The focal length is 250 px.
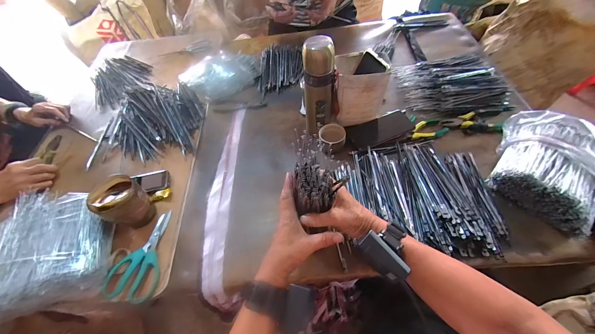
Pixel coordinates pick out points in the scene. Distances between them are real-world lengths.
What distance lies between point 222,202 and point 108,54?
0.926 meters

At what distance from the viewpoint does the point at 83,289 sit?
437 mm

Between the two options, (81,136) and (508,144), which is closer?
(508,144)

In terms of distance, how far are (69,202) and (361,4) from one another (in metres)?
2.245

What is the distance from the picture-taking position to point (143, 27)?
4.397 feet

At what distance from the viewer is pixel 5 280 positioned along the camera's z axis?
17.50 inches

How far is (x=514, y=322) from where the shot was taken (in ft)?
0.851

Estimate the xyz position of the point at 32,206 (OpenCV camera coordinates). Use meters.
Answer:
(-0.558, 0.084, 0.530)

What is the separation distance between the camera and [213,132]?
2.280 ft

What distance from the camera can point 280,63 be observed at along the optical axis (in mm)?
823

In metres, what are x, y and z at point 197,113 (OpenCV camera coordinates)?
(-0.301, -0.163, 0.757)

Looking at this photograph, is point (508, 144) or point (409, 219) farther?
point (508, 144)

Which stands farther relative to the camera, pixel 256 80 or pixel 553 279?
pixel 553 279

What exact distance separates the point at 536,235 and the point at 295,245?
19.96 inches

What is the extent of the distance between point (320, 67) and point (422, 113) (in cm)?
33.8

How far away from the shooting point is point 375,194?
51.7 cm

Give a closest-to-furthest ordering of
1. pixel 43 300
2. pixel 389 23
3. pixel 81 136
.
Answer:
1. pixel 43 300
2. pixel 81 136
3. pixel 389 23

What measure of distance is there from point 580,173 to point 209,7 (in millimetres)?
1588

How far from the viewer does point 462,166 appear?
1.824ft

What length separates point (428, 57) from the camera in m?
0.801

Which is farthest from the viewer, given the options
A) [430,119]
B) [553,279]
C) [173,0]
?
[173,0]

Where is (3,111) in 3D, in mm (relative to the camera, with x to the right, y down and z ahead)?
(-930, -174, 794)

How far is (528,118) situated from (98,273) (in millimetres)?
946
